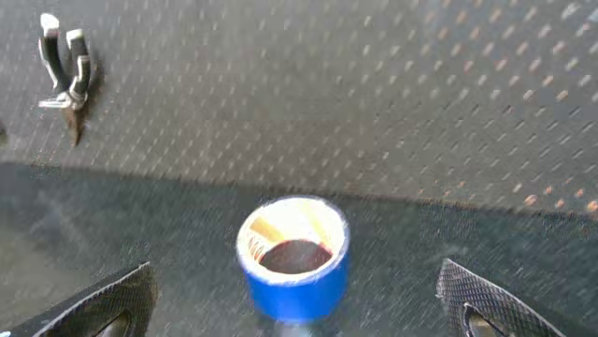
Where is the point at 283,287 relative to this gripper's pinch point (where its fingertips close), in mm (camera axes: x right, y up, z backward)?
(-10, -48, -106)

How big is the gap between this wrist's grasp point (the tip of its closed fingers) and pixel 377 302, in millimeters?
171

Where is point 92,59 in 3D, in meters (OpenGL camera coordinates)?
(-0.249, 0.136, -0.368)

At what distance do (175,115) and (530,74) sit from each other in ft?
1.208

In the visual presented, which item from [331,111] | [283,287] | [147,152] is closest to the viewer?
[283,287]

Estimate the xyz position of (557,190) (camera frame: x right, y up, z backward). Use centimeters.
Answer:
(25.6, -1.9, -29.9)

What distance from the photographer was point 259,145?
36.1 cm

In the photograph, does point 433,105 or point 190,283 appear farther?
point 433,105

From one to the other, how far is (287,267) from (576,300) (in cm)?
22.5

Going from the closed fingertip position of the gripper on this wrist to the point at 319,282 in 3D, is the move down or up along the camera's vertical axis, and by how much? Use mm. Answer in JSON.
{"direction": "down", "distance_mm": 45}

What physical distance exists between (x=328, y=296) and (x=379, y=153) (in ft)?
0.545

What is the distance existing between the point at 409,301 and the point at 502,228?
13.3cm

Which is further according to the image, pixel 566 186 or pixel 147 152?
pixel 147 152

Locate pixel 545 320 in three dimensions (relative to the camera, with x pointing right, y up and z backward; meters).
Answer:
(0.050, -0.030, -0.062)

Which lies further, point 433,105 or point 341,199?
point 341,199

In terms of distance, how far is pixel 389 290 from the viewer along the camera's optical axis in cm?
24.9

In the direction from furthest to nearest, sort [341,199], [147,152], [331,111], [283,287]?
[147,152]
[341,199]
[331,111]
[283,287]

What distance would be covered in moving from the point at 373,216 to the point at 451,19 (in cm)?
19.7

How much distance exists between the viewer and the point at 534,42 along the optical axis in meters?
0.254

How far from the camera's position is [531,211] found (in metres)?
0.313

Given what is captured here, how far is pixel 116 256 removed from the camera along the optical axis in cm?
30.2

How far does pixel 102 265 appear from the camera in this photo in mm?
294

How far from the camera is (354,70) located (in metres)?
0.300

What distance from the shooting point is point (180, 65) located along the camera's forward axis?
34.3cm

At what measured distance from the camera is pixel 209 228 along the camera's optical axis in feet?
1.067

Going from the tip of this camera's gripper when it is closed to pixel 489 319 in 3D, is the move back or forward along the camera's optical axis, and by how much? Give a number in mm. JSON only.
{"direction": "back", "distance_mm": 26}

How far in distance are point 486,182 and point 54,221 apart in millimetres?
482
